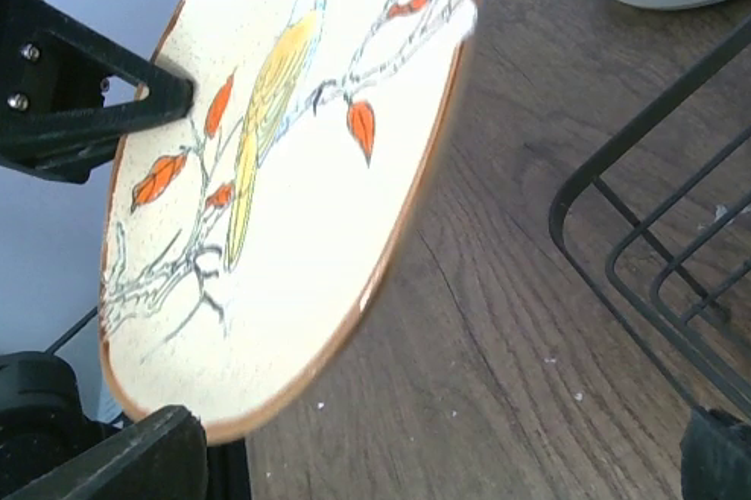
**Question:** Do you know how far the fingertips are from the dish rack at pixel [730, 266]?
**Answer:** The dish rack sits 0.237 meters from the gripper's fingertips.

**Question:** Do you know how far the fingertips are from the cream plate at pixel [257, 215]?
**Answer:** The cream plate at pixel [257, 215] sits 0.108 meters from the gripper's fingertips.

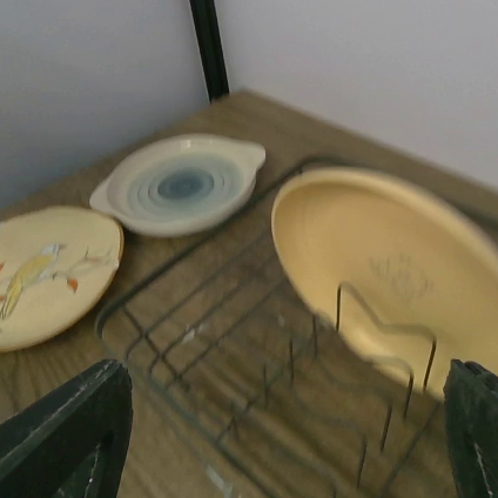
**Question:** Do you know how far the fingertips are from the dish rack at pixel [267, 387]?
**Answer:** The dish rack sits 0.302 meters from the gripper's fingertips.

**Question:** Do you know how far the fingertips are from the plate at pixel [421, 275]?
**Answer:** The plate at pixel [421, 275] sits 0.230 meters from the gripper's fingertips.

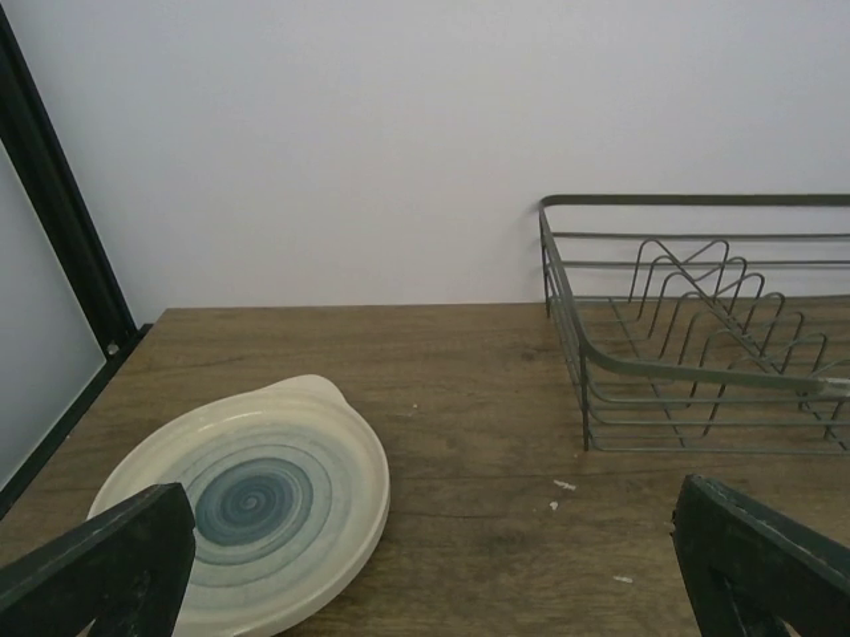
**Question:** Do you know how far the fingertips are from the cream plate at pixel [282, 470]?
**Answer:** The cream plate sits 0.296 meters from the gripper's fingertips.

